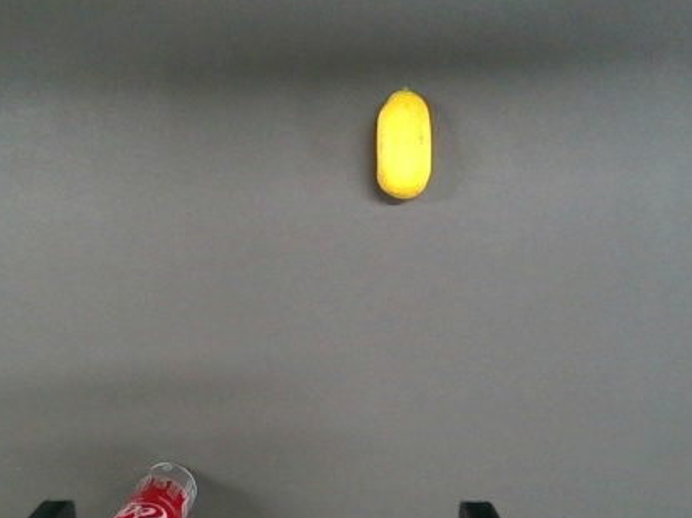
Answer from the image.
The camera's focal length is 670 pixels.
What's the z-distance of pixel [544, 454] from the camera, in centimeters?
60.3 centimeters
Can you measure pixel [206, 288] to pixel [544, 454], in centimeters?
33.5 centimeters
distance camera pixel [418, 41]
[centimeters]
55.8 centimeters
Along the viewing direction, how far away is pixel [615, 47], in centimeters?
56.2 centimeters
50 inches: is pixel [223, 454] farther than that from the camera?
no
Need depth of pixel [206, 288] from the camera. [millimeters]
575 millimeters
